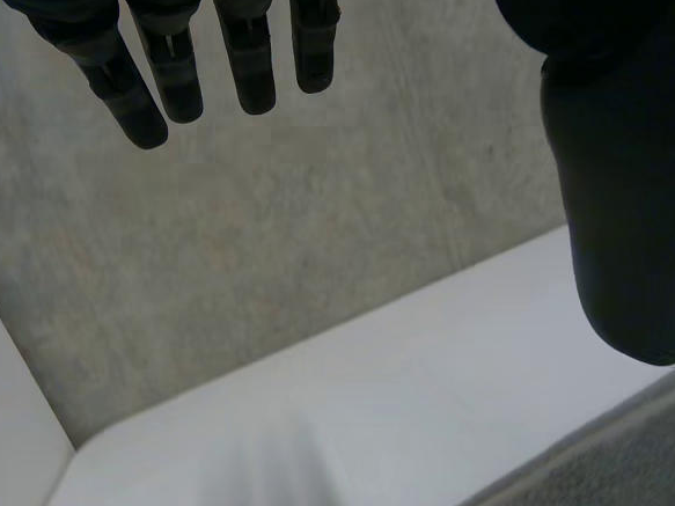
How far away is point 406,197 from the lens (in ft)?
2.073

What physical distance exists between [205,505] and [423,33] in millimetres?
594

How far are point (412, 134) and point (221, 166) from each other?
258 millimetres

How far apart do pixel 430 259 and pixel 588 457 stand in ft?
1.290

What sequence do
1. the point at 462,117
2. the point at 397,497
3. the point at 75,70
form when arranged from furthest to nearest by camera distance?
the point at 462,117 → the point at 75,70 → the point at 397,497

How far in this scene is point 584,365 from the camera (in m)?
0.364

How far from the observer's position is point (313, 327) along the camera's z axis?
622 millimetres

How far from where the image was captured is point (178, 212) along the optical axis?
0.557 metres

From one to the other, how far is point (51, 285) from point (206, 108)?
0.927 feet

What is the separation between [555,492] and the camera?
0.265 metres

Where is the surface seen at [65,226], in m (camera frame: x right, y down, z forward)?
(-0.321, -0.031, 0.527)

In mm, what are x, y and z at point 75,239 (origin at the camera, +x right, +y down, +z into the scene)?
(-312, -16, 532)

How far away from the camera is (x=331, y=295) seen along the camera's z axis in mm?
623

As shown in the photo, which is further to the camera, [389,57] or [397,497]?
[389,57]

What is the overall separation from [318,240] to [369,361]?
186mm

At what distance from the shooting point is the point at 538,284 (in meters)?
0.535

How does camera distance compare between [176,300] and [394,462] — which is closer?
[394,462]

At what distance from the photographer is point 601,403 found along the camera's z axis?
0.318 meters

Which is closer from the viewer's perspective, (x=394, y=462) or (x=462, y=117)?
(x=394, y=462)

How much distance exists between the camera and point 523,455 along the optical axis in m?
0.298

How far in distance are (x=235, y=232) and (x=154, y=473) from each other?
28.6 cm

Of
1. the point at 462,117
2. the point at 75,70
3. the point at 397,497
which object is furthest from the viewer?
the point at 462,117

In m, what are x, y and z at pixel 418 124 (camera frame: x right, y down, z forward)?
(0.110, -0.174, 0.621)
